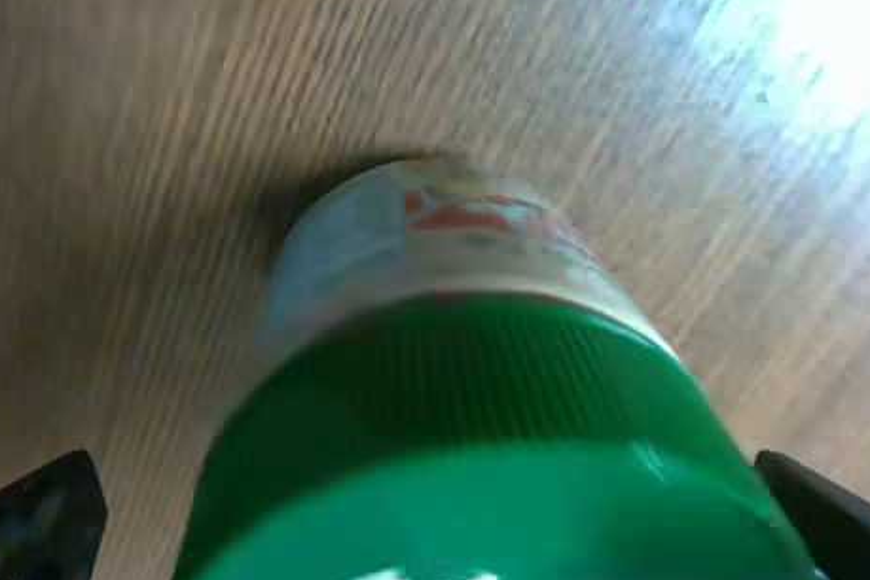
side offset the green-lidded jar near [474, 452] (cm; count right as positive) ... +0.4
